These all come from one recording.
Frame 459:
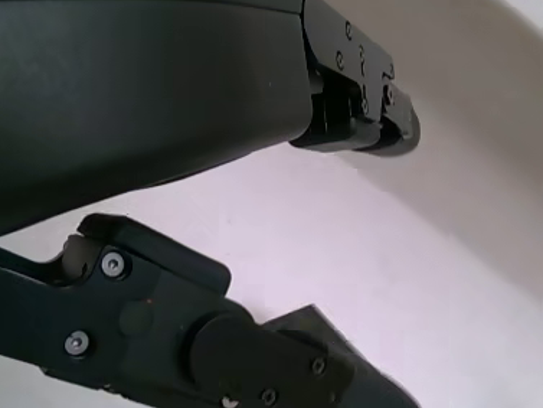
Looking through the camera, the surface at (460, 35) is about 22 in away.
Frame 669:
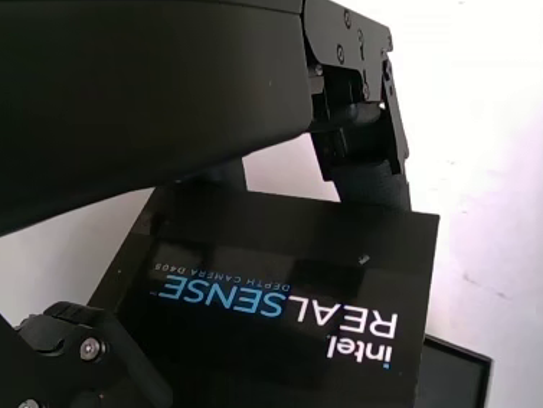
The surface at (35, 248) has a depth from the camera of 9 in.
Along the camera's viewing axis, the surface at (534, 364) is 10 in out.
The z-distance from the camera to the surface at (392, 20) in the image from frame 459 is 22 in.
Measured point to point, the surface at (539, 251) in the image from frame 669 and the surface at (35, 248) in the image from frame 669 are 9 in apart.
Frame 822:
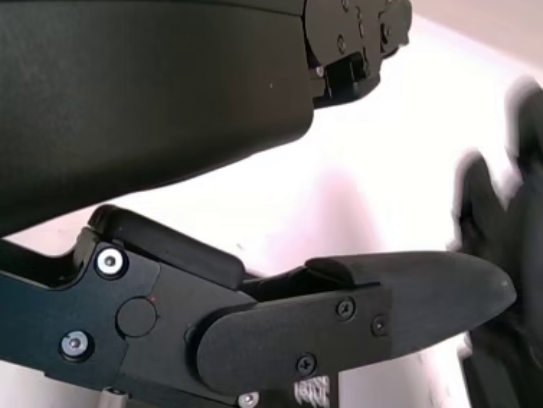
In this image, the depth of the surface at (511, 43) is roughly 27 in.
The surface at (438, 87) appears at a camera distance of 23 in.
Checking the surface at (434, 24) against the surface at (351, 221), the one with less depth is the surface at (351, 221).
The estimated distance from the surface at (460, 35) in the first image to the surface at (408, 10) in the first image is 2 in.
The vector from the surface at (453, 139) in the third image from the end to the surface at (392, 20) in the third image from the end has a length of 6 in.
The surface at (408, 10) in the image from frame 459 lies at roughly 22 in from the camera.
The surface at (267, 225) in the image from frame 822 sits 15 in from the camera.
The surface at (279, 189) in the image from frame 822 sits 15 in from the camera.
